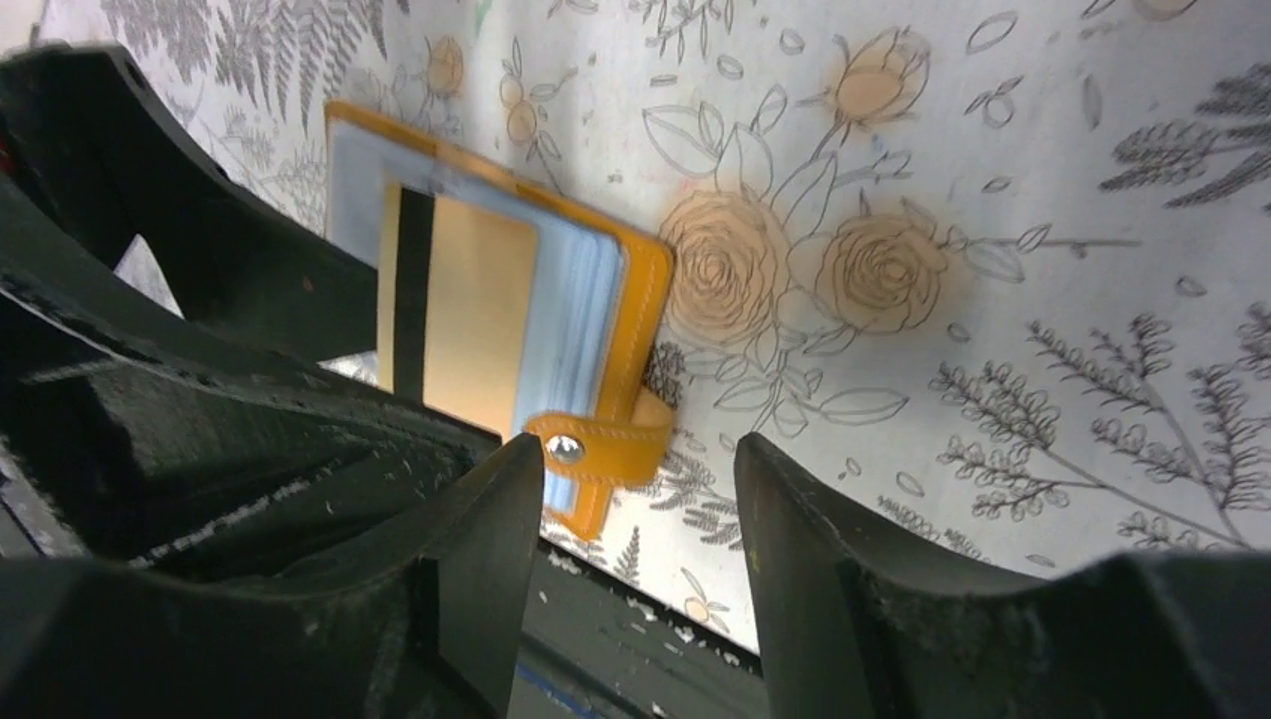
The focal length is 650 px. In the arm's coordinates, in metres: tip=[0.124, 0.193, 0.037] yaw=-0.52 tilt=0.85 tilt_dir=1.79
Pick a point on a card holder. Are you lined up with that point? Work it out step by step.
Card holder: at (601, 448)
Going straight down, the gripper lands at: (715, 406)
Error right in the picture ≈ -0.027 m
Error up in the picture ≈ -0.014 m
Picture right, in the arm's axes = (cos(yaw), sin(yaw)) = (cos(-0.52), sin(-0.52)) = (0.868, -0.497)
Picture up, in the arm's axes = (-sin(yaw), cos(yaw)) = (0.497, 0.868)
Move = error right · picture right + error up · picture up = -0.027 · (0.868, -0.497) + (-0.014) · (0.497, 0.868) = (-0.030, 0.001) m
New position = tip + move = (0.124, 0.193) + (-0.030, 0.001) = (0.094, 0.194) m
Length of the move = √((-0.030)² + 0.001²) = 0.030 m
Lined up (within 0.02 m)? 0.030 ≥ 0.02, so no
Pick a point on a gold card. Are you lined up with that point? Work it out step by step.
Gold card: at (478, 276)
Going straight down, the gripper lands at: (715, 406)
Error right in the picture ≈ -0.076 m
Error up in the picture ≈ 0.030 m
Picture right, in the arm's axes = (cos(yaw), sin(yaw)) = (cos(-0.52), sin(-0.52)) = (0.868, -0.497)
Picture up, in the arm's axes = (-sin(yaw), cos(yaw)) = (0.497, 0.868)
Move = error right · picture right + error up · picture up = -0.076 · (0.868, -0.497) + 0.030 · (0.497, 0.868) = (-0.051, 0.064) m
New position = tip + move = (0.124, 0.193) + (-0.051, 0.064) = (0.073, 0.257) m
Length of the move = √((-0.051)² + 0.064²) = 0.082 m
Lined up (within 0.02 m)? 0.082 ≥ 0.02, so no
